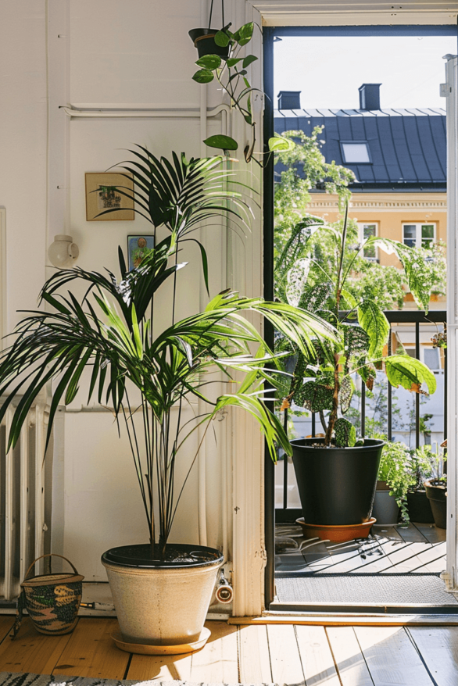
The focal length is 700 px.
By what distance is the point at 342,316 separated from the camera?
12.8ft

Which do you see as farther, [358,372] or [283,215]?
[283,215]

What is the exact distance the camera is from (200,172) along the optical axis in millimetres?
2368

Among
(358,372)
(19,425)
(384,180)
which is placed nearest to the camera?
(19,425)

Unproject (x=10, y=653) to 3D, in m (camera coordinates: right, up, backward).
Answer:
(-0.68, -0.97, -2.19)

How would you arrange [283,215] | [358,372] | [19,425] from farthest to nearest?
1. [283,215]
2. [358,372]
3. [19,425]

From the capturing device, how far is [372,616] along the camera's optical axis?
8.23 ft

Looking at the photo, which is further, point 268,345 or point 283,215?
point 283,215

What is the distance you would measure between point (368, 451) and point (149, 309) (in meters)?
1.46

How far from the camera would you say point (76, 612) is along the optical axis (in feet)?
7.84

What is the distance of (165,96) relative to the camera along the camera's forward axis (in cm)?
253

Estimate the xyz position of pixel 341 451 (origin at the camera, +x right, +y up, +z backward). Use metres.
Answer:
(0.55, -0.53, -3.40)

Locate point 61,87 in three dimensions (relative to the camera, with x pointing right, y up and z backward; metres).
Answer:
(-0.61, 0.92, -2.55)

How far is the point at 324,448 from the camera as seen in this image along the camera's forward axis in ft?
11.3

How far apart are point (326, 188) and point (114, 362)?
335 centimetres

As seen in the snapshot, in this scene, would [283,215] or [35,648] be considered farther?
[283,215]

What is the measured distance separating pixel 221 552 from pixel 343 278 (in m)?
1.56

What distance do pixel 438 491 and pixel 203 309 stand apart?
1892 millimetres

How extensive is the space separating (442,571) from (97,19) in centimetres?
257

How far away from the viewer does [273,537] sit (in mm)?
2571

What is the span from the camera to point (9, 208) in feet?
8.54

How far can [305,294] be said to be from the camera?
3422 millimetres

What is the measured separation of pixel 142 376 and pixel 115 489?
1.96 feet
